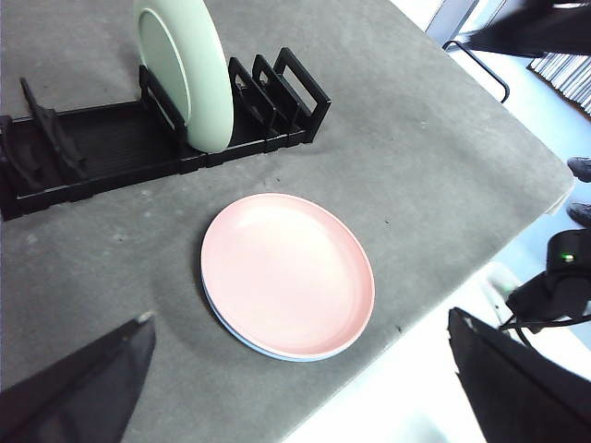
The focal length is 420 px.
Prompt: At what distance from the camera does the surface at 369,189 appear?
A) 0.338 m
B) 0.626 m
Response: B) 0.626 m

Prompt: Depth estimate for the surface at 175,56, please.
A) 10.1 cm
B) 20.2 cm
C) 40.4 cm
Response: C) 40.4 cm

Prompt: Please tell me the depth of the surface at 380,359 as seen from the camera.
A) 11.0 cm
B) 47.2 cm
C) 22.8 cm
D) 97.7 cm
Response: B) 47.2 cm

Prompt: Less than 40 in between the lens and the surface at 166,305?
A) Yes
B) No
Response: A) Yes

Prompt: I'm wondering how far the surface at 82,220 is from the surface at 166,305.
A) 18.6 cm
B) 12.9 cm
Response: B) 12.9 cm

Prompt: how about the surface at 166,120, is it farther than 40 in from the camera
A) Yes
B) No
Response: B) No

